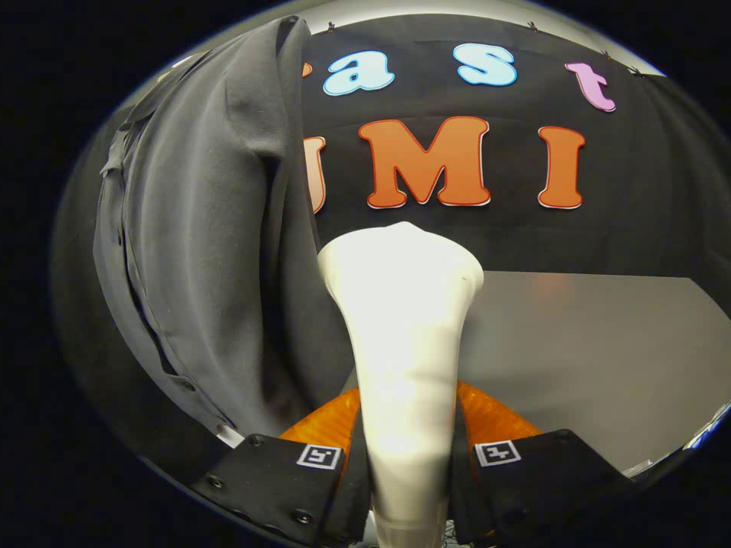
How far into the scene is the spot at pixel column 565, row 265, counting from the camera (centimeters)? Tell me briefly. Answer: Roughly 64.6 cm.
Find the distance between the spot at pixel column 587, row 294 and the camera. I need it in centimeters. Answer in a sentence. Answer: It's about 21.2 cm away.
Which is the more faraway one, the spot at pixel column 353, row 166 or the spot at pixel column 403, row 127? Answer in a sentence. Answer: The spot at pixel column 353, row 166 is the farther one.
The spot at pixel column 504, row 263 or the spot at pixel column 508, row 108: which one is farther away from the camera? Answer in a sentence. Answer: The spot at pixel column 504, row 263 is further.
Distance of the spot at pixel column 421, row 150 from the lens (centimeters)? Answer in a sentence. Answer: I'd estimate 63.3 cm.
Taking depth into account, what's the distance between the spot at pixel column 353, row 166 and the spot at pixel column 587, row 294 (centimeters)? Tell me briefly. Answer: Best guess: 72.4 cm.
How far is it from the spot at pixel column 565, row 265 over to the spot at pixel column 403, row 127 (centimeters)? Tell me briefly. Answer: 74.0 cm or so.
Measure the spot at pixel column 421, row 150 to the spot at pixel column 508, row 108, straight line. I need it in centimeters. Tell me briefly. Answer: roughly 32.0 cm
